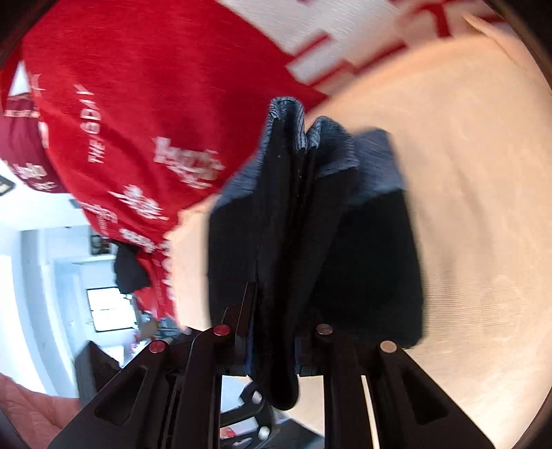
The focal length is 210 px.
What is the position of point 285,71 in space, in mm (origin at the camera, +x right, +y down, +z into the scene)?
(14, -167, 169)

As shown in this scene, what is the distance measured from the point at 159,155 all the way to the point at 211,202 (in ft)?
0.599

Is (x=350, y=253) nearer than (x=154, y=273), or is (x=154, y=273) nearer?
(x=350, y=253)

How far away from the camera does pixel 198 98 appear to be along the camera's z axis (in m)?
0.203

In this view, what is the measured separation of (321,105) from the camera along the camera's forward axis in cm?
21.6

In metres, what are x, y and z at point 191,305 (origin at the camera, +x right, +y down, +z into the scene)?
(-0.264, 0.232, 0.644)

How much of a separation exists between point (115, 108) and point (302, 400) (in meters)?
0.526

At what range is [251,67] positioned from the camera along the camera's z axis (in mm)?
165

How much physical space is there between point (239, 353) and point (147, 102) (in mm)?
304

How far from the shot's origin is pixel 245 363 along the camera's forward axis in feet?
0.211

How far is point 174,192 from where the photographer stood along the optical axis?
1.681ft

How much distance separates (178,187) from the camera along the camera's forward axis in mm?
486

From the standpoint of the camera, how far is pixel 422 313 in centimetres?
13.0

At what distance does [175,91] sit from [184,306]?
0.716m

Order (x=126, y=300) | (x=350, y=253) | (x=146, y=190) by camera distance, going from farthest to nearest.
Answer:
1. (x=126, y=300)
2. (x=146, y=190)
3. (x=350, y=253)

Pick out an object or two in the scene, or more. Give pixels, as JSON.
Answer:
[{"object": "bright window", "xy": [110, 307]}, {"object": "pants", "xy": [286, 242]}]

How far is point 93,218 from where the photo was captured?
96.3cm

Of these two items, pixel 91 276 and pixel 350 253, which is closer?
pixel 350 253
